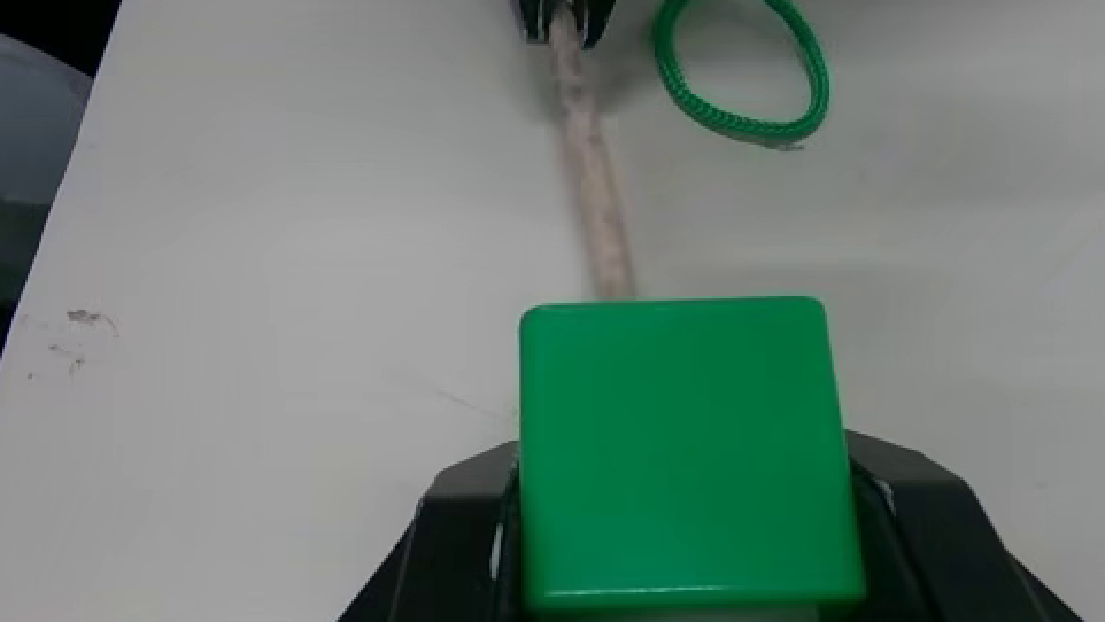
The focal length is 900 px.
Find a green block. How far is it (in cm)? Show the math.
Position in the image: (683, 457)
Opposite edges: (522, 492), (851, 483)
Apparent size = √((851 - 522)² + (492 - 483)²) = 329 px
True size ≈ 2.8 cm
Depth = focal length × true size / apparent size = 900 × 2.8 / 329 = 7.7 cm
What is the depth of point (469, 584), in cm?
6.7
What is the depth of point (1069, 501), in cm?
10.5
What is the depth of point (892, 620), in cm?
6.9
